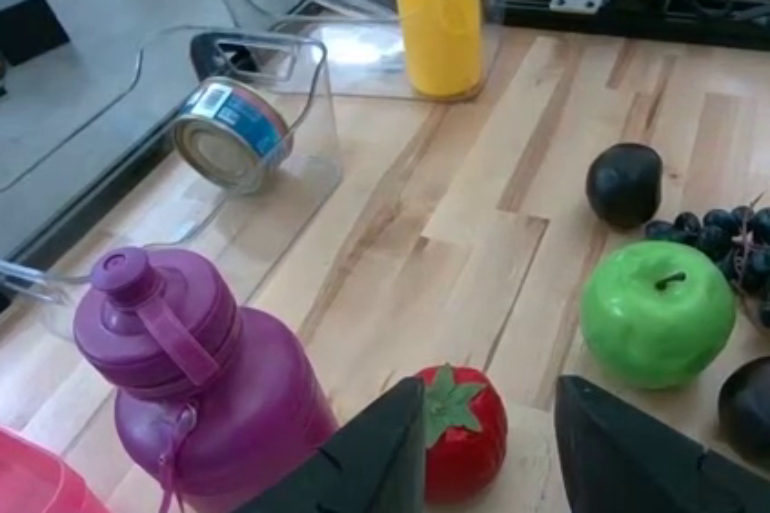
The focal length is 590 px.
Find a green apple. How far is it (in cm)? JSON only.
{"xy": [659, 311], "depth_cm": 29.5}
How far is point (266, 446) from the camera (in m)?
0.21
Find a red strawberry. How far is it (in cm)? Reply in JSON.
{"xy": [459, 430], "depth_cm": 27.3}
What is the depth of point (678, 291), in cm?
29.9
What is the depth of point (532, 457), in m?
0.32
